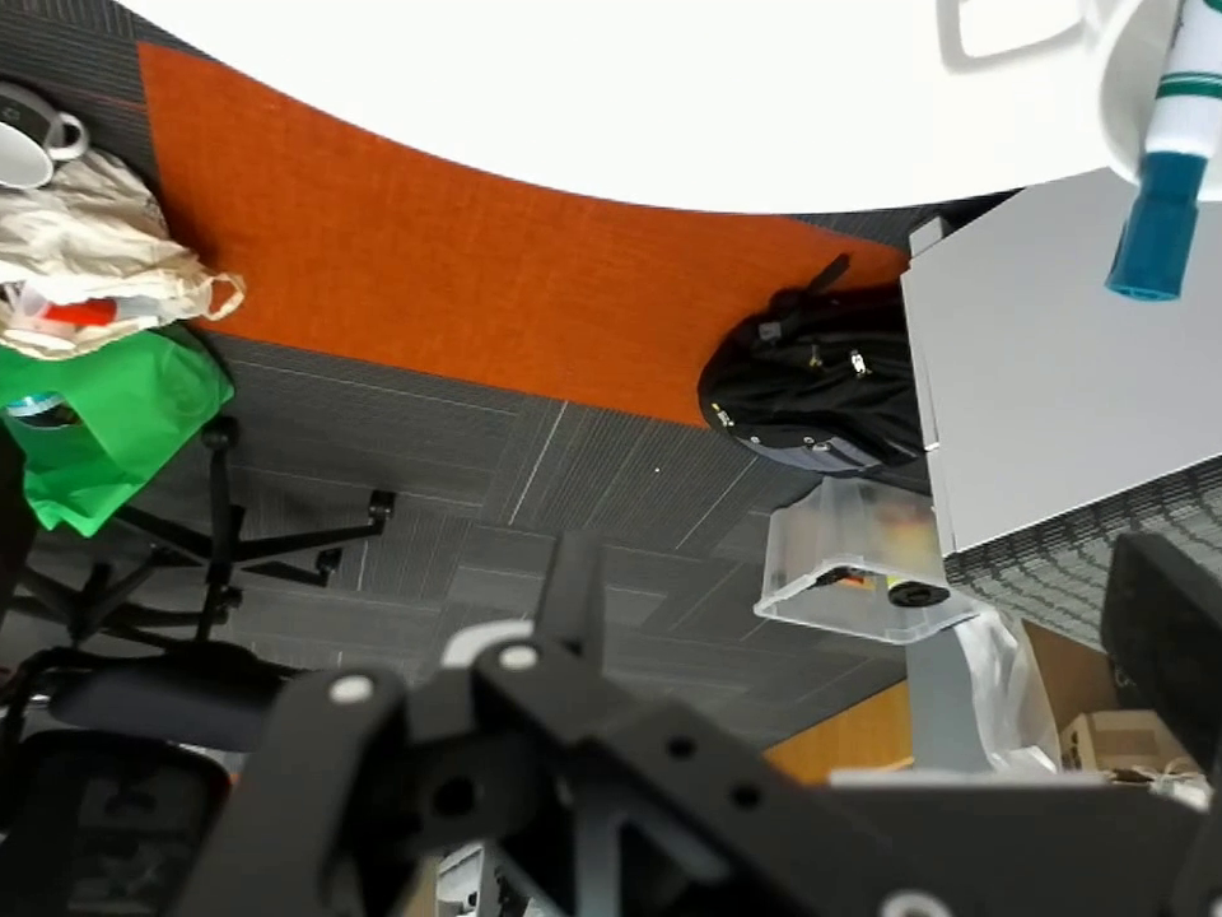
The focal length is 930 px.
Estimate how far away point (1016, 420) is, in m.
1.132
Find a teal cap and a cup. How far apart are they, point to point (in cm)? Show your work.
Teal cap: at (1157, 237), depth ≈ 22.8 cm
Cup: at (9, 135), depth ≈ 120.6 cm
Difference in the image plane ≈ 104.2 cm
Depth difference = 120.6 − 22.8 = 97.8 cm
Distance = √(difference in the image plane² + depth difference²) = √(104.2² + 97.8²) = 142.9 cm
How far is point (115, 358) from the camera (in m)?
1.553
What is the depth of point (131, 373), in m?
1.578
